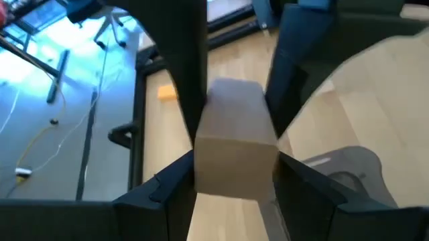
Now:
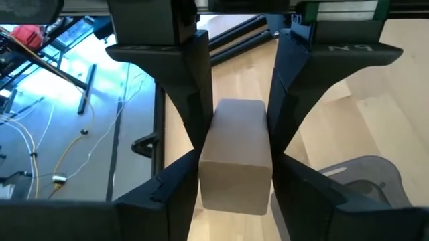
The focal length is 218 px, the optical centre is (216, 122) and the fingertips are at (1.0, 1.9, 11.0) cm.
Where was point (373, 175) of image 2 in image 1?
[355, 166]
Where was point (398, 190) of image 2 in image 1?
[377, 181]
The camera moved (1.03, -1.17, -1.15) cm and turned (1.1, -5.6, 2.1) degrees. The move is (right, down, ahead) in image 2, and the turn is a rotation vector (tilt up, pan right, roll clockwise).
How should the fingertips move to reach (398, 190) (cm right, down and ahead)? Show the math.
Same point in image 1: (377, 181)
Lens distortion: small
Corrected for the turn = (377, 181) rotated by (-1.1, 5.6, -2.1) degrees = (416, 184)
Shift in x = 416 - 398 = 18 px
Pixels from centre = 416 - 216 = 200 px
Depth = (focal length * move right - pixels from centre * move ahead) / shift = (218 * 1.03 - 200 * (-1.15)) / 18 = (224.54 - (-230)) / 18 = 454.54 / 18 = 25.3 cm
Right of the camera ~ 21.5 cm
Down from the camera ~ 8.0 cm
From the fingertips = (right, down, depth) - fingertips = (21.5, 8.0, 25.3) - (1.0, 1.9, 11.0) = (20.5, 6.1, 14.3) cm
Between the fingers? no
